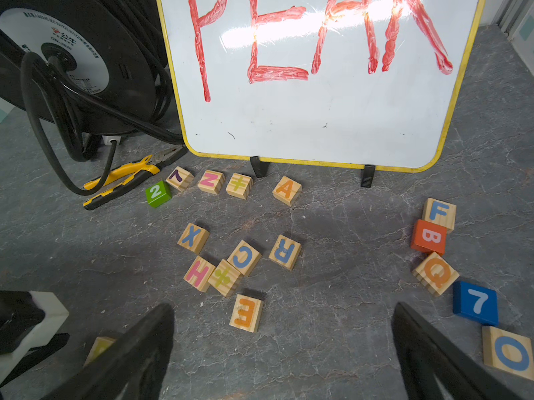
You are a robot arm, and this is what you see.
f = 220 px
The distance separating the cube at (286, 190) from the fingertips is 22 centimetres.
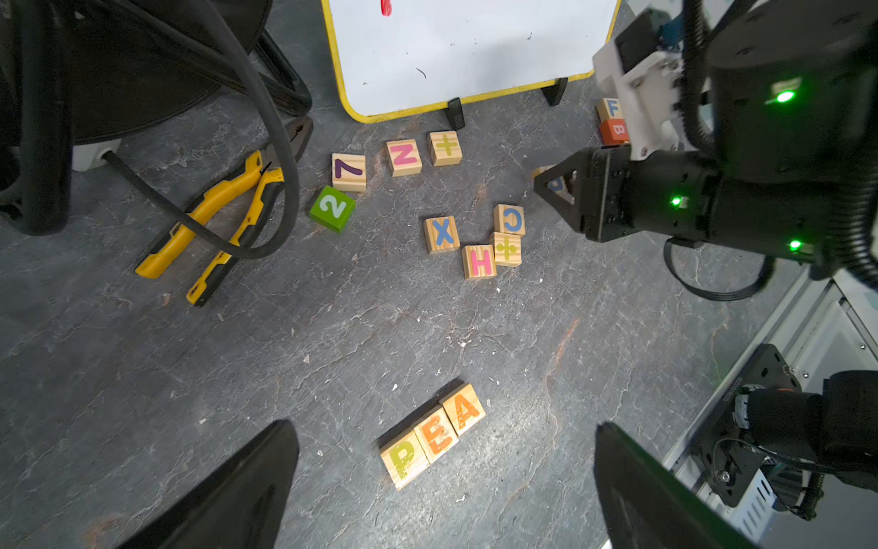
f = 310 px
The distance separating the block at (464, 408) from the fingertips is 18 centimetres.
